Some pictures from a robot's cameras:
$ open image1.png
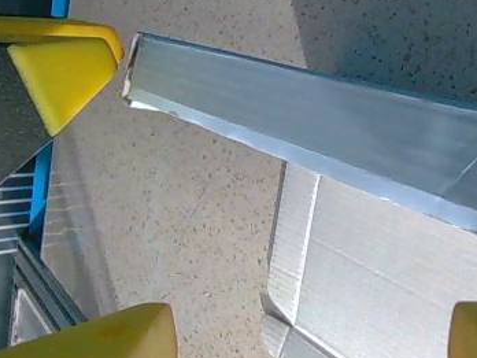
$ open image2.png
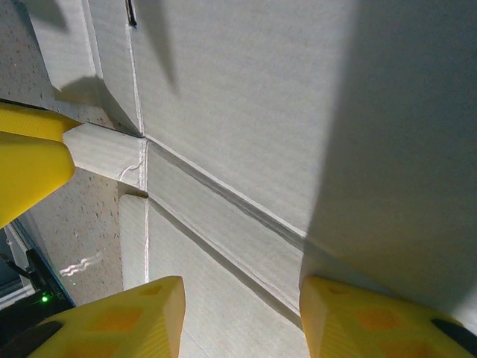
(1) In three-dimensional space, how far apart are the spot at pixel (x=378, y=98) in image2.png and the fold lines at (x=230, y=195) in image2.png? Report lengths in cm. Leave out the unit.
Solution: 5.8
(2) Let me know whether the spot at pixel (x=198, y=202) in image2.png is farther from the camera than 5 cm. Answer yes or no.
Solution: Yes.
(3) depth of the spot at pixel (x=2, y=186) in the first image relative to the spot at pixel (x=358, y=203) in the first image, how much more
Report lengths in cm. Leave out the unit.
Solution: 42.7
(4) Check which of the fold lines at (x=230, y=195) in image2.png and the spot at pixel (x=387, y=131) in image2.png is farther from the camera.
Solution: fold lines at (x=230, y=195) in image2.png
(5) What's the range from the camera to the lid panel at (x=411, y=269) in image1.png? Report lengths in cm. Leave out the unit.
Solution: 28.2
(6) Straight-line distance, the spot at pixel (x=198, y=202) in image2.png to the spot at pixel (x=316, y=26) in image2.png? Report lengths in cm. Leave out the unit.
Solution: 7.6
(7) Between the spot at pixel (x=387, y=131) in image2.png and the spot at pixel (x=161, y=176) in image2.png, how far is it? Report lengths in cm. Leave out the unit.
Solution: 9.6
